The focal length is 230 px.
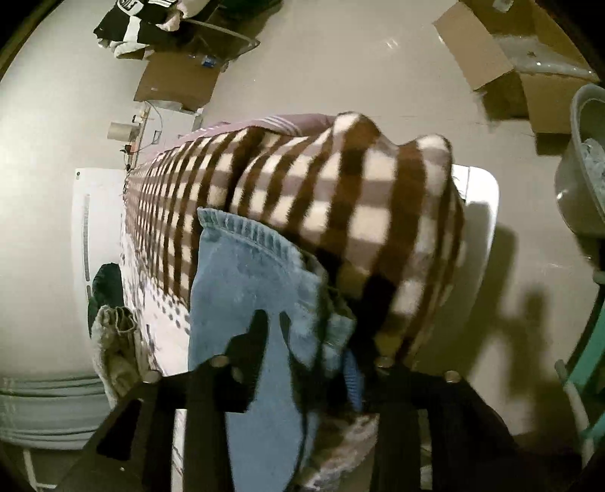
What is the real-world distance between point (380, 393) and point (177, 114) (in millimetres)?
1728

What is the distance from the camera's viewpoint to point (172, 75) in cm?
102.8

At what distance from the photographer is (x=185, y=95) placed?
3.755 feet

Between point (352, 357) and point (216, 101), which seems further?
point (216, 101)

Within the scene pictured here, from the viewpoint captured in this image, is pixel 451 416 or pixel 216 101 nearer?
pixel 451 416

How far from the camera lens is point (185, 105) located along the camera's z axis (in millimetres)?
1250

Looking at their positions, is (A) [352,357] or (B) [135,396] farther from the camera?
(A) [352,357]

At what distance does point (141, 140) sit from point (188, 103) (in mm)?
439

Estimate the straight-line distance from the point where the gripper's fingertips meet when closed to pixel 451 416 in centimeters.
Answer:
9.6

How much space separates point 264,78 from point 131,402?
1.116m

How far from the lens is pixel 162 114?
43.81 inches

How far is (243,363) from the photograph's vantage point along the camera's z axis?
0.073 metres

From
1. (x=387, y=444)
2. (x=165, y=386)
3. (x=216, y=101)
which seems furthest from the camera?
(x=216, y=101)

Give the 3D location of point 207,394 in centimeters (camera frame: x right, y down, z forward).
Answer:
(-2.7, 4.0, 5.4)

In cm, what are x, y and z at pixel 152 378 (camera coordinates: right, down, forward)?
(-5.2, 4.3, 6.0)

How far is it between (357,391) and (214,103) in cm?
150.0

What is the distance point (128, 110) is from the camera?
1.095 m

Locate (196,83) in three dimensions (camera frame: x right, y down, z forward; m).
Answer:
(-0.726, -1.201, 1.160)

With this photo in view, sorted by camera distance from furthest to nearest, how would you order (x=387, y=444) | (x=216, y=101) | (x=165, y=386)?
(x=216, y=101)
(x=165, y=386)
(x=387, y=444)

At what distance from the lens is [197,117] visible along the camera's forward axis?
125.4 centimetres

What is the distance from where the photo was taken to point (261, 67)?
0.820 m

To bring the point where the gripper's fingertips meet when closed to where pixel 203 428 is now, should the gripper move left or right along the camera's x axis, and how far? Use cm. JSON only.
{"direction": "left", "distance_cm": 2.5}

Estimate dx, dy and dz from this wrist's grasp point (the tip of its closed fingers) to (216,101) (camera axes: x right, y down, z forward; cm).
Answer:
(-50.4, -95.1, 96.3)

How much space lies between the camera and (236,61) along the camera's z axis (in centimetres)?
98.8

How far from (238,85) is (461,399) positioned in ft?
4.416

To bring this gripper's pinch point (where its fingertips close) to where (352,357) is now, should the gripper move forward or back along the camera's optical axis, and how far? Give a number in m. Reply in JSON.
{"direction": "back", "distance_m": 0.050}

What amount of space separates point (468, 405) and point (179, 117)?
1.747 meters
